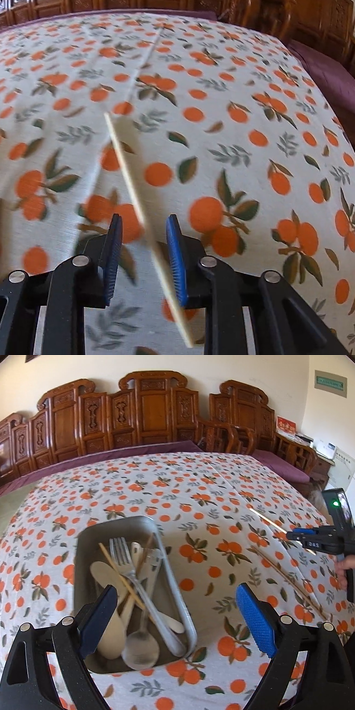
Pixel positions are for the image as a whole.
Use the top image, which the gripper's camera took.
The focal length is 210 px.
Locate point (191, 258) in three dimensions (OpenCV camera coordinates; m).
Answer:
(0.007, 0.035, 0.087)

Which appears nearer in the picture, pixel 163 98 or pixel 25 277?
pixel 25 277

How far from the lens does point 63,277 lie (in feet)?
0.202

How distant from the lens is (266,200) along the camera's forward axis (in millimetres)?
156

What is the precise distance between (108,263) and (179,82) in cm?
21.4

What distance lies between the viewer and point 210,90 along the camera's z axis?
0.228m

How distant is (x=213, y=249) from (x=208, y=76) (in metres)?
0.211

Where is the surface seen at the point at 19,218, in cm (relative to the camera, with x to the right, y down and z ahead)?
(-11.3, 3.2, 12.0)

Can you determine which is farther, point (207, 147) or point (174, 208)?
point (207, 147)

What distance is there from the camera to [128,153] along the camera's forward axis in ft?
0.541

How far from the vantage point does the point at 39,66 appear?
0.240 metres

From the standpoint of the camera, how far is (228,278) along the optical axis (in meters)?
0.072

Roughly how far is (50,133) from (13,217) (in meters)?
0.087

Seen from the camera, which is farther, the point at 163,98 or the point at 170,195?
the point at 163,98

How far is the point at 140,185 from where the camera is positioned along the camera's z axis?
150 millimetres

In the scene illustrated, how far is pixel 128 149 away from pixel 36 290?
0.420ft

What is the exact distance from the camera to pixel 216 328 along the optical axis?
5.0cm
